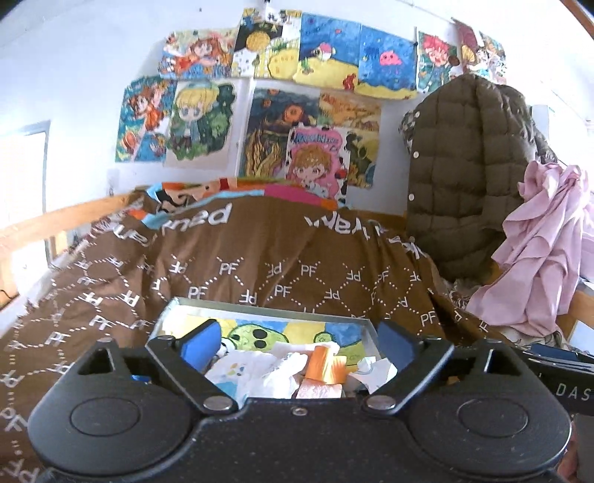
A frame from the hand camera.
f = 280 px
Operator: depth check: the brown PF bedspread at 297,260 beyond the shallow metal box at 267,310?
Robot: Yes
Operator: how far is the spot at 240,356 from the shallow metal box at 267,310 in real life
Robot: Approx. 178 mm
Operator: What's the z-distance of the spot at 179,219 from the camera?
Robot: Approx. 648 mm
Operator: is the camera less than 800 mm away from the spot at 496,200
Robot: Yes
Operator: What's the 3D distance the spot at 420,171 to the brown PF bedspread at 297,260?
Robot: Approx. 509 mm
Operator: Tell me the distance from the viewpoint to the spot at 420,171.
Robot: Approx. 783 mm
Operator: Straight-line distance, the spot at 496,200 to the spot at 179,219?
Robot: Approx. 810 mm
